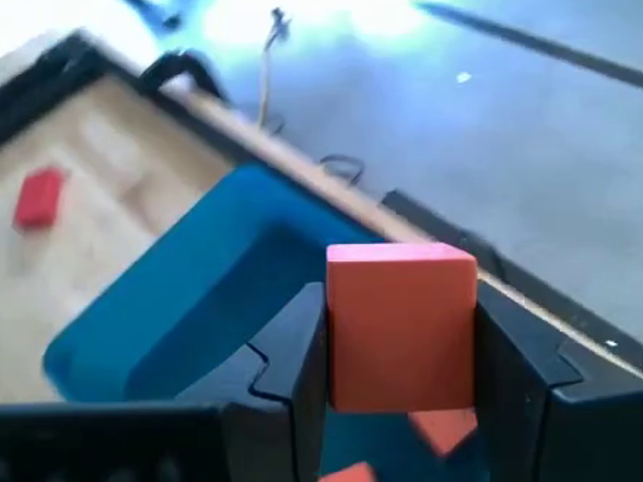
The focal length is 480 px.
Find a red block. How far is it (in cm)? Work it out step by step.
Pixel: (40, 192)
Opposite edges: (19, 194), (58, 202)
Span in pixels = √((58 − 19)² + (202 − 194)²) = 40 px
Real span ≈ 3.9 cm
Depth = focal length × real span ÷ span in pixels = 480 × 3.9 ÷ 40 = 46.8 cm
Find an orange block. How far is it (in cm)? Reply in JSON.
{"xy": [401, 287], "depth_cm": 9.1}
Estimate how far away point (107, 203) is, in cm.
44.2
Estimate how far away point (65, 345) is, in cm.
29.6
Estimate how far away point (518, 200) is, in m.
1.36
